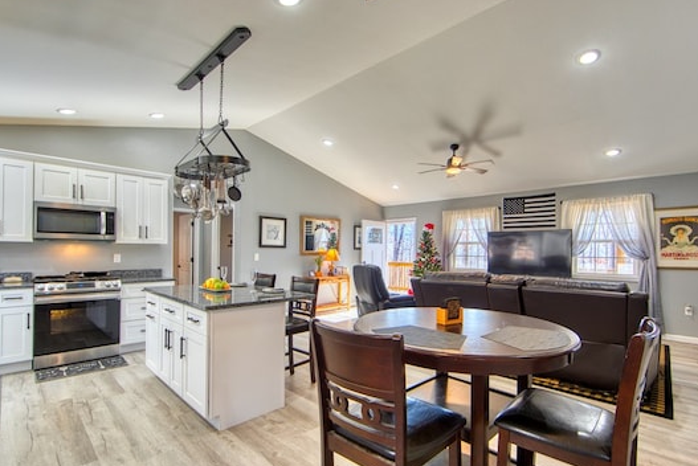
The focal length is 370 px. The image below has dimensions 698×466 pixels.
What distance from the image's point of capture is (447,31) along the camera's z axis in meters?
3.42

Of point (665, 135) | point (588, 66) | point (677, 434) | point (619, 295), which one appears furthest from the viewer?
point (665, 135)

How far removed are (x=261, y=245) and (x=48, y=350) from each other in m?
3.28

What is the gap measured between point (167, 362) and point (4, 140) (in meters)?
3.21

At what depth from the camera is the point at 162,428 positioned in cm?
258

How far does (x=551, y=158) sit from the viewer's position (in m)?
5.35

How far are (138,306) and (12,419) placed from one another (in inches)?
69.7

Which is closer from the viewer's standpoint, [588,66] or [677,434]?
[677,434]

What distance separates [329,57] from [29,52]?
2.21 metres

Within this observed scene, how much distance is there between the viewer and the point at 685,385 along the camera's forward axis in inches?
129

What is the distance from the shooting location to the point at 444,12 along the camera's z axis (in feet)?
9.67

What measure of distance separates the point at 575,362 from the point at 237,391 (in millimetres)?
2831

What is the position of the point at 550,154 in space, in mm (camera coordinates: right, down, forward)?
(2887, -1120, 5244)

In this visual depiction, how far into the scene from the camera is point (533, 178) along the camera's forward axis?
20.0ft

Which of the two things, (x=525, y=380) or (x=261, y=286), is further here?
(x=261, y=286)

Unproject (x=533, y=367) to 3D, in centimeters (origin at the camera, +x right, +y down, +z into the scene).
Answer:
(68, 50, 133)

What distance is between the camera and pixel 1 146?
4.13 meters

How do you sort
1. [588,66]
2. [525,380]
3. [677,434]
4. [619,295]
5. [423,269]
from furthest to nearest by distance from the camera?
[423,269], [588,66], [619,295], [677,434], [525,380]

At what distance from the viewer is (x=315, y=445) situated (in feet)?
7.70

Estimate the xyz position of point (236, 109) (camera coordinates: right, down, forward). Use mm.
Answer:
(-1470, -1616, 4937)

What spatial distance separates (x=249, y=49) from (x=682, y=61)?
153 inches

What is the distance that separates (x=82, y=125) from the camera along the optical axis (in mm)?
4645

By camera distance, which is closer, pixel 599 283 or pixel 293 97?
pixel 599 283
